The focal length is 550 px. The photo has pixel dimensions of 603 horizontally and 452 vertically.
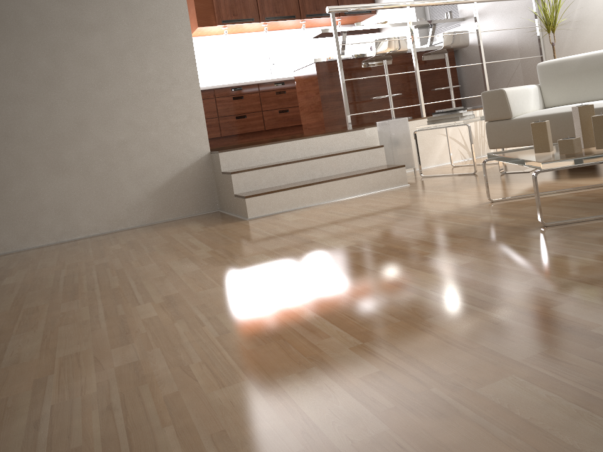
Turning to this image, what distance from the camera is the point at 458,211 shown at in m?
2.72

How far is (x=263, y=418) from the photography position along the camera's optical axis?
1087mm

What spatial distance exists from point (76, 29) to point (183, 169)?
4.06 ft

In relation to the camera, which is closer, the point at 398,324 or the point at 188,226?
the point at 398,324

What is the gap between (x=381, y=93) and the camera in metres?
6.06

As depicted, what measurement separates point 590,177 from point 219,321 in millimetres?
2396

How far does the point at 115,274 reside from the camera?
2.53 m

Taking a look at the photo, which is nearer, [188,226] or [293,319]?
[293,319]

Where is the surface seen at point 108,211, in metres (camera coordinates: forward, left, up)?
(3.89, 1.36, 0.10)

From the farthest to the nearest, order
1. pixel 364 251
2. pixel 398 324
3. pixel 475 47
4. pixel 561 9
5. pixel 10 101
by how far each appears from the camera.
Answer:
pixel 475 47 > pixel 561 9 > pixel 10 101 > pixel 364 251 > pixel 398 324

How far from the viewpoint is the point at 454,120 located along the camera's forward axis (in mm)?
4046

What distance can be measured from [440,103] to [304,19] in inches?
93.9

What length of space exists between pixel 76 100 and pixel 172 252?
163 cm

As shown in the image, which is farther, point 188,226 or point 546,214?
point 188,226

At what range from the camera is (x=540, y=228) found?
2.14 meters

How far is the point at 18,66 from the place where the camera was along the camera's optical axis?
11.7 ft

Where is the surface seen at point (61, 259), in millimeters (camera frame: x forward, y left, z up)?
(3129, 1342, -185)

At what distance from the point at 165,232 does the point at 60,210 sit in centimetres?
83

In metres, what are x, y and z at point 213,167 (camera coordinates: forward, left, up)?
(4.12, 0.66, 0.44)

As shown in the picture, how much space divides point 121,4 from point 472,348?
3533 millimetres

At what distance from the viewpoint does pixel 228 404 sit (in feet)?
3.82

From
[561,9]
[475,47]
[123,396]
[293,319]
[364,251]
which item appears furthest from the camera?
[475,47]

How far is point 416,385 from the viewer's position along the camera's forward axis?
3.66ft
